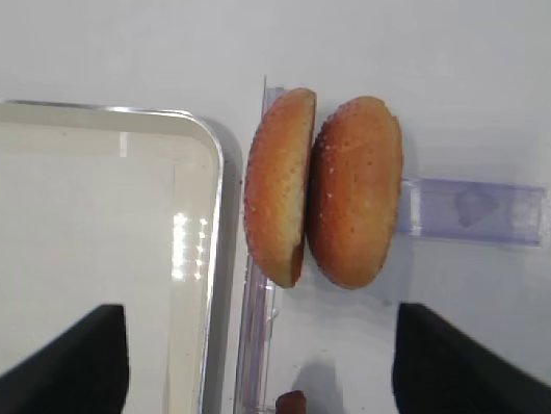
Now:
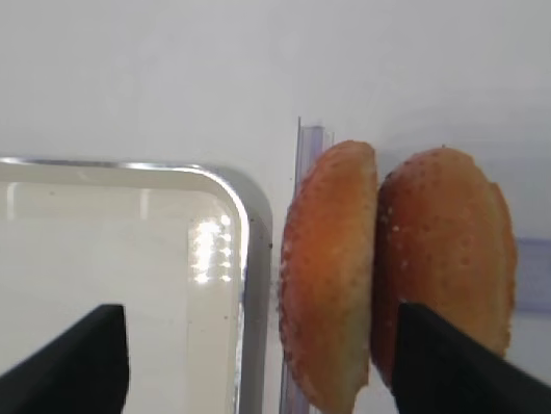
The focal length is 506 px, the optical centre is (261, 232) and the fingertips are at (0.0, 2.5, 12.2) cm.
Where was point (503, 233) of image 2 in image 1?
[396, 146]
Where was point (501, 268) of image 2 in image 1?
[395, 168]
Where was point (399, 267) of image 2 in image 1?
[328, 173]
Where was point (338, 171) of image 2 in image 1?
[288, 103]
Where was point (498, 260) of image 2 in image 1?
[393, 162]
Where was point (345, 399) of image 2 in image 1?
[286, 255]
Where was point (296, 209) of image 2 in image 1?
[258, 132]
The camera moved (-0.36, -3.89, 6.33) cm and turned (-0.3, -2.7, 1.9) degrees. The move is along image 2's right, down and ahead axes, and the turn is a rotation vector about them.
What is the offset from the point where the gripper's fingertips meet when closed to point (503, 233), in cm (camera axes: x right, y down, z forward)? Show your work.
Same point in image 1: (396, 146)
Lens distortion: small
Corrected for the turn = (396, 146) rotated by (0.3, 2.7, -1.9) degrees = (419, 137)
Parallax in y = 137 - 233 = -96 px
Pixels from centre = 137 - 232 = -95 px
Depth = (focal length * move down - pixels from centre * move ahead) / parallax = (506 * (-3.89) - (-95) * 6.33) / (-96) = (-1968.34 - (-601.35)) / (-96) = -1366.99 / (-96) = 14.2 cm
Right of the camera = (x - centre x) * depth / focal length = (503 - 261) * 14.2 / 506 = 6.8 cm
Down from the camera = (y - centre y) * depth / focal length = (233 - 232) * 14.2 / 506 = 0.0 cm
Offset = (right, down, depth) - fingertips = (6.8, 0.0, 14.2) - (0.0, 2.5, 12.2) = (6.8, -2.5, 2.0) cm
Is that point where the fingertips would close? no
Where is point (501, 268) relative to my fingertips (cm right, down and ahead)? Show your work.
Same point in image 1: (395, 168)
Lens distortion: small
Corrected for the turn = (395, 168) rotated by (0.3, 2.7, -1.9) degrees = (419, 160)
Parallax in y = 160 - 268 = -108 px
Pixels from centre = 160 - 232 = -72 px
Depth = (focal length * move down - pixels from centre * move ahead) / parallax = (506 * (-3.89) - (-72) * 6.33) / (-108) = (-1968.34 - (-455.76)) / (-108) = -1512.58 / (-108) = 14.0 cm
Right of the camera = (x - centre x) * depth / focal length = (501 - 261) * 14.0 / 506 = 6.6 cm
Down from the camera = (y - centre y) * depth / focal length = (268 - 232) * 14.0 / 506 = 1.0 cm
Offset = (right, down, depth) - fingertips = (6.6, 1.0, 14.0) - (0.0, 2.5, 12.2) = (6.6, -1.5, 1.8) cm
Is that point where the fingertips would close? no
